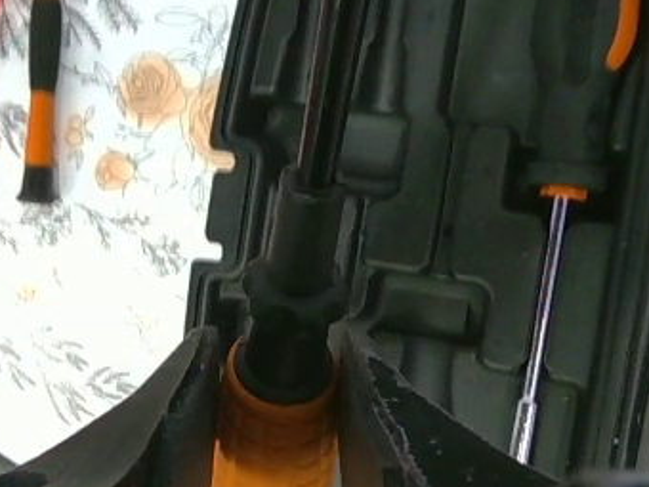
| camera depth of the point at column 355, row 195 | 26.2 cm |
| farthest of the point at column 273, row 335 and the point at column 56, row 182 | The point at column 56, row 182 |
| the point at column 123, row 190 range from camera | 31.6 cm |
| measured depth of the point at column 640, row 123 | 23.2 cm |
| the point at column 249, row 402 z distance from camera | 12.6 cm |
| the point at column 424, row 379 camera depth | 26.2 cm |
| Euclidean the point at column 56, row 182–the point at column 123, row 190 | 3.4 cm |
